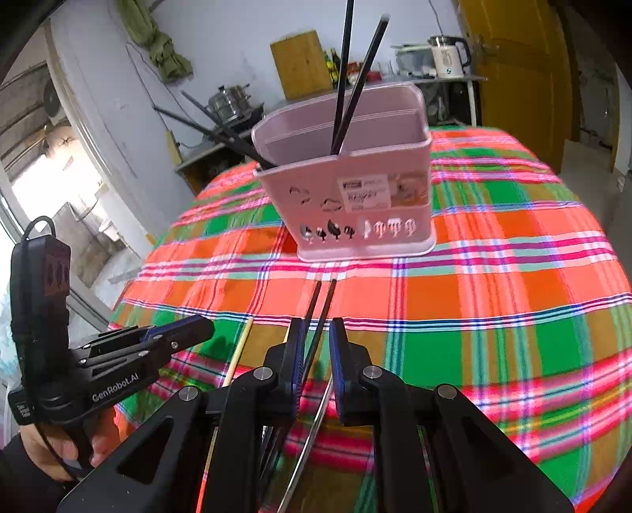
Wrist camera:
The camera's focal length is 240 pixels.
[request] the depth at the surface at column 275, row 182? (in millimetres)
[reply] Approx. 191 millimetres
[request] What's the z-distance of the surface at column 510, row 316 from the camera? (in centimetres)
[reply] Approx. 13.9 centimetres
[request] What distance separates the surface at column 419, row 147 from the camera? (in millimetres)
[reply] Approx. 140 millimetres
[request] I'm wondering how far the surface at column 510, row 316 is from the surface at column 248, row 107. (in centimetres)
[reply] Approx. 151.7 centimetres
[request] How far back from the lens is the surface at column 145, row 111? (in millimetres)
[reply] Approx. 953 millimetres
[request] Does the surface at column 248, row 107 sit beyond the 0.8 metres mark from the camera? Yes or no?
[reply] Yes
